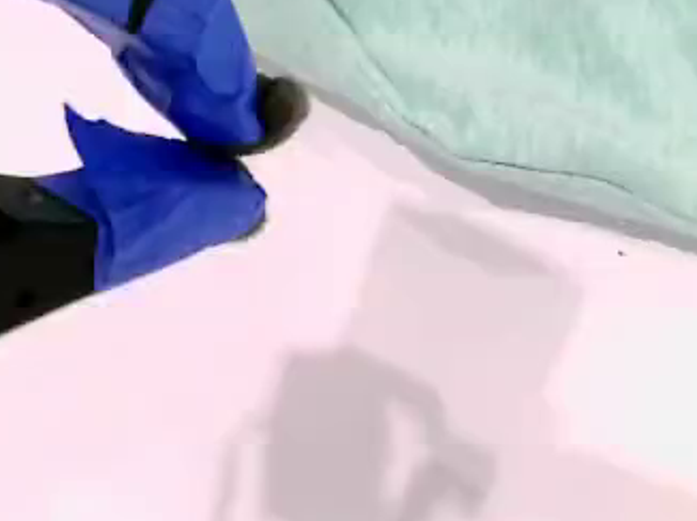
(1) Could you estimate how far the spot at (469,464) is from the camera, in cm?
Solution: It's about 17.1 centimetres away.
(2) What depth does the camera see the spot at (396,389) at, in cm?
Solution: 18.0 centimetres or so.
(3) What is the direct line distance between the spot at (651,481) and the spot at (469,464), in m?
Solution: Roughly 0.035 metres.
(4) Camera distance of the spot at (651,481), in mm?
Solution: 152 millimetres.
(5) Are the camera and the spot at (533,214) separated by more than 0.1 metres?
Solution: yes
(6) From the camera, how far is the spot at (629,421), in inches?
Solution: 6.1 inches from the camera.
